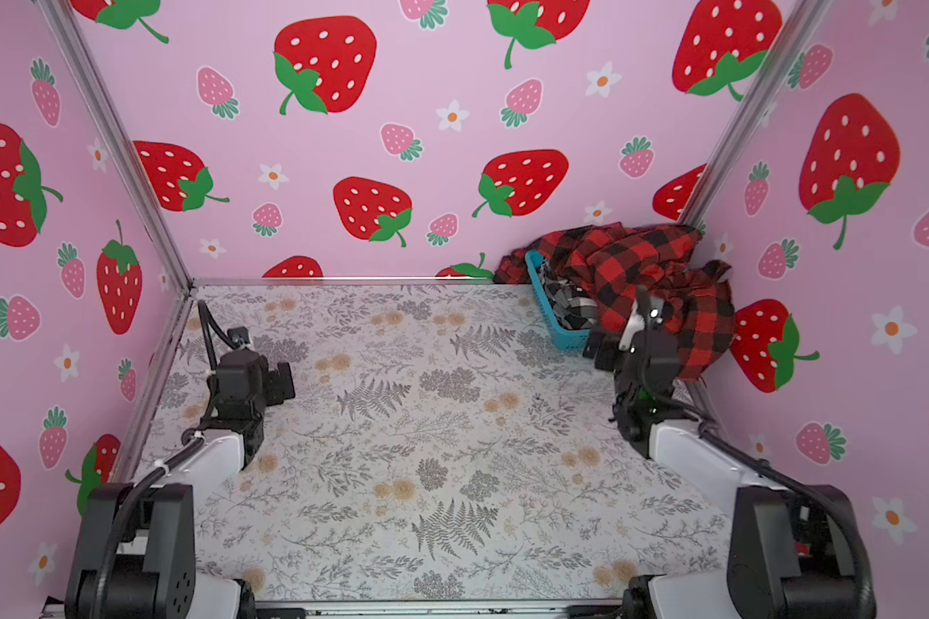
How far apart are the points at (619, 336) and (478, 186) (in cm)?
45.7
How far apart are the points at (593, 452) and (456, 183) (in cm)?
61.5
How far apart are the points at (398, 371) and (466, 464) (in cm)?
24.7
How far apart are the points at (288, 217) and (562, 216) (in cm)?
62.8
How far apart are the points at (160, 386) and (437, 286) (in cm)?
67.4
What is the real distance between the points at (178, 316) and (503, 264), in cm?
81.4
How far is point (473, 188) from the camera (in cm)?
107.6
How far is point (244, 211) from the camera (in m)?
1.12
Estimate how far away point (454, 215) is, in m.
1.13
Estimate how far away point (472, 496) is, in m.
0.89
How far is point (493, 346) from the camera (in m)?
1.11
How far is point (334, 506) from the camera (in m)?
0.88
